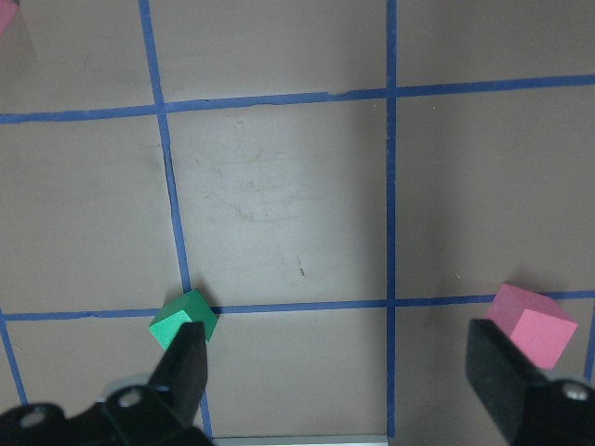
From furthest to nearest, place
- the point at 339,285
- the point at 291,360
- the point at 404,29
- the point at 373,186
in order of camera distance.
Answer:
the point at 291,360 > the point at 339,285 > the point at 373,186 > the point at 404,29

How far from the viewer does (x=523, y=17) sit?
1.355 feet

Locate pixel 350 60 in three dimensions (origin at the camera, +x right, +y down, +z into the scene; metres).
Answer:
(0.045, -0.159, 0.430)

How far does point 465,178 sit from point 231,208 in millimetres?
254

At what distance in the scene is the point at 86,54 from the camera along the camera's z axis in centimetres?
43.5

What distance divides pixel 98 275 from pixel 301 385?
0.916 feet

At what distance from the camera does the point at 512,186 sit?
1.515 ft

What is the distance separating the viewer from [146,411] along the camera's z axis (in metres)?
0.094

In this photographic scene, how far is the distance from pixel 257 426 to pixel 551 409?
537 mm

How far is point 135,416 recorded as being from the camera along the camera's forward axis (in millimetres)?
92

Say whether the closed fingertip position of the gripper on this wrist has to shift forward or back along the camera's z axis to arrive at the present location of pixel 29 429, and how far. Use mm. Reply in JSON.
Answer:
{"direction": "back", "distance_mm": 71}

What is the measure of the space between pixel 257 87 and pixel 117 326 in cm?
33.0

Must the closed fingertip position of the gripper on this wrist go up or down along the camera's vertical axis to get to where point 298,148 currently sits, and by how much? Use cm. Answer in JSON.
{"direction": "up", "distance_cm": 11.6}

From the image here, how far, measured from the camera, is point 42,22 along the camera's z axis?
0.427 m

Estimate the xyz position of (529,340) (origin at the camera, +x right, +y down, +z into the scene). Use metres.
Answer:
(0.230, 0.122, 0.445)

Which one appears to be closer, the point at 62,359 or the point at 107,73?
the point at 107,73

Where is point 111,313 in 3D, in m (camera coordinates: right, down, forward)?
(-0.233, 0.110, 0.522)

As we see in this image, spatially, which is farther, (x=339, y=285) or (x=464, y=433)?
(x=464, y=433)

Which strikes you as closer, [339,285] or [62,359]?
[339,285]

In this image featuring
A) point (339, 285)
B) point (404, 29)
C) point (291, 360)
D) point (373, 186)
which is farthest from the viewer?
point (291, 360)

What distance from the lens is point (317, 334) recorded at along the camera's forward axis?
523 mm

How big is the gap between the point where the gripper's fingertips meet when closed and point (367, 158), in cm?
32.1

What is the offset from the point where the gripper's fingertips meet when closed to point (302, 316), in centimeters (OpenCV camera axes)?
(-1.4, 7.4, 35.7)

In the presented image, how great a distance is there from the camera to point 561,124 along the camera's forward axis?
44.1 cm

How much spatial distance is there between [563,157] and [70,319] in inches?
23.20

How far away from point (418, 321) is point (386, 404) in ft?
0.404

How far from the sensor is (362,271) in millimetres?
496
